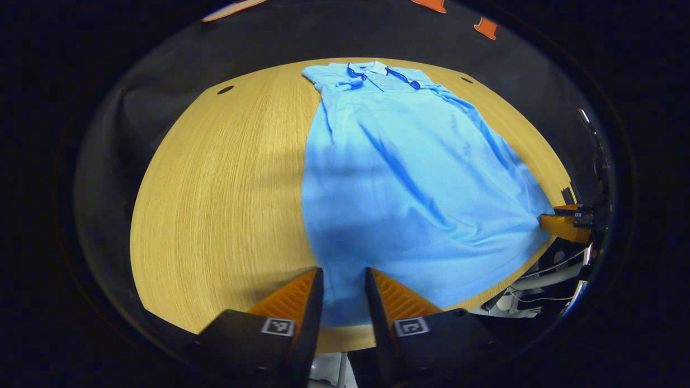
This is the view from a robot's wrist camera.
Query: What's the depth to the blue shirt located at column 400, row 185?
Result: Its depth is about 18.8 cm.
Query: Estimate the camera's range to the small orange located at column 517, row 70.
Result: I don't see the small orange anywhere in the frame.
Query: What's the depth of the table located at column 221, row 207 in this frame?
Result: It's roughly 18.3 cm from the lens.
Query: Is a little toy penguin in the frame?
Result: No
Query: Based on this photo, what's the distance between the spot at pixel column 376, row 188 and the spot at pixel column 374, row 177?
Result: I get 1.5 cm.
